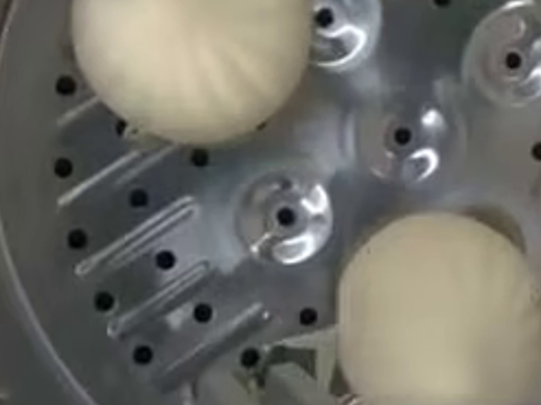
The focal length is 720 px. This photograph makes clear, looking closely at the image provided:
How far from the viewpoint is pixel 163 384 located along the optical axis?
10.53 inches

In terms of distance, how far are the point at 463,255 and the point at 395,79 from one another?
6.9 centimetres

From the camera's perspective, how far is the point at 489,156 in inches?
9.89

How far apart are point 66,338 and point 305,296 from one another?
78 millimetres

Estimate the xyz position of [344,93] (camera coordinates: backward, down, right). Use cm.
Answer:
(-25.6, -3.9, 2.7)

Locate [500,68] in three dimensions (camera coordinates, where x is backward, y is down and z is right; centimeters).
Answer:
(-24.9, -4.8, 8.3)

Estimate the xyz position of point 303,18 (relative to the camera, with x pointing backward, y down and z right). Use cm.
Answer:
(-23.9, -6.0, 1.1)

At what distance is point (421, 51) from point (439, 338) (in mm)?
101

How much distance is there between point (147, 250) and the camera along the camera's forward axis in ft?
0.869

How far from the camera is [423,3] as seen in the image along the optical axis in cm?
25.1

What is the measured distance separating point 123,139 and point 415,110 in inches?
3.97

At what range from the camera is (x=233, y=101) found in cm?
23.4

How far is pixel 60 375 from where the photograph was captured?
0.841 feet

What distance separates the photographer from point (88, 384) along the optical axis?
0.260 meters

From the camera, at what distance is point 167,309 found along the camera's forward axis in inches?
10.41

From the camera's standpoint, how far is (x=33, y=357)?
0.253 meters
